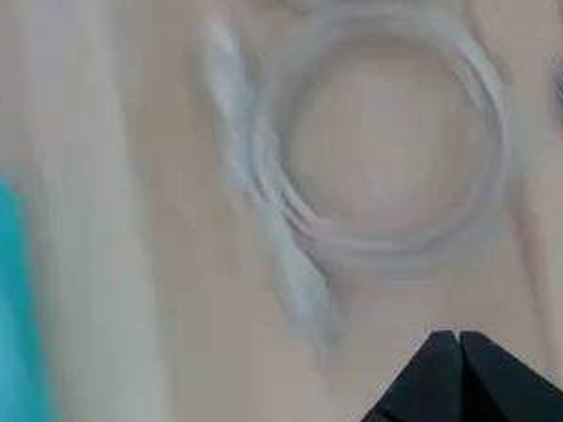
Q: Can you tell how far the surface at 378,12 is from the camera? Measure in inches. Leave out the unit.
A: 12.6
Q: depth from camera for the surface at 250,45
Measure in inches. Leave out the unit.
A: 13.1
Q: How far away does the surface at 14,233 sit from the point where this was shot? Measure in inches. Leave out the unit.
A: 12.9
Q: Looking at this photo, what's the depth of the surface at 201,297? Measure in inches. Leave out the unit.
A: 12.5
